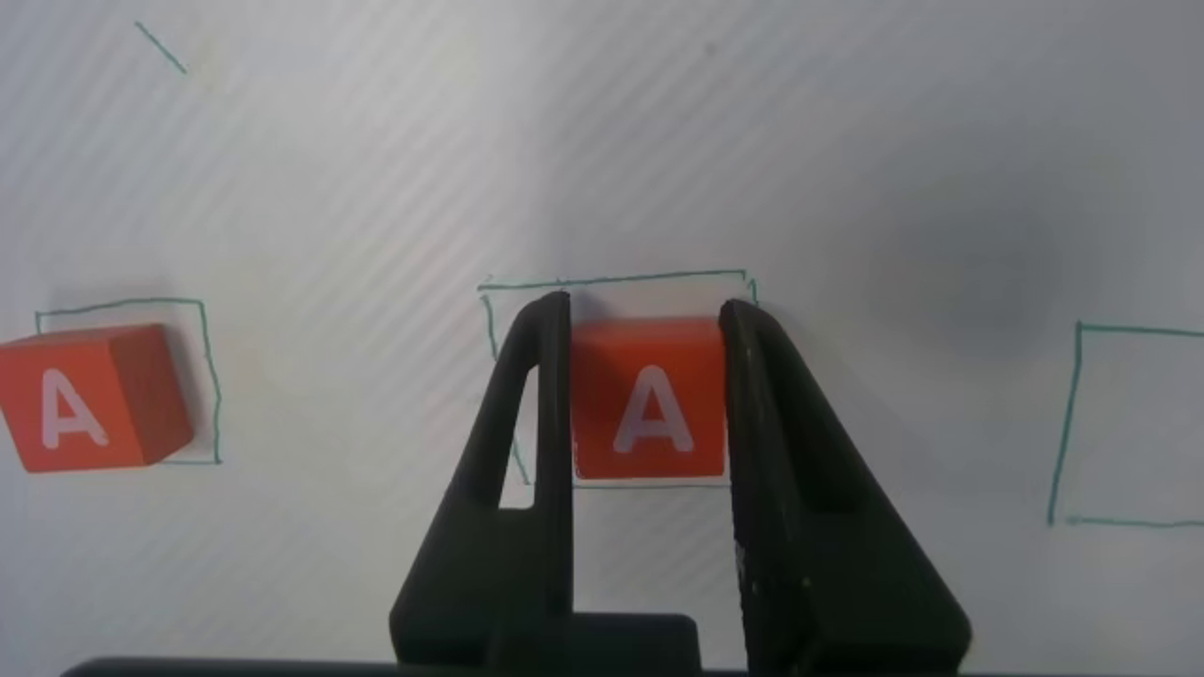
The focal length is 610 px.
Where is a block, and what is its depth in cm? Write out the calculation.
Position in the image: (89, 384)
Endpoints: (88, 329), (101, 468)
Size in the image = sqrt((101 - 88)^2 + (468 - 329)^2) = 140 px
Actual size ≈ 3.0 cm
Depth = focal length * actual size / size in the image = 610 * 3.0 / 140 = 13.1 cm
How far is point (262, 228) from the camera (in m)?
0.131
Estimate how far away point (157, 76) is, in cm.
12.4
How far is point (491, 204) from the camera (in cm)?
12.6
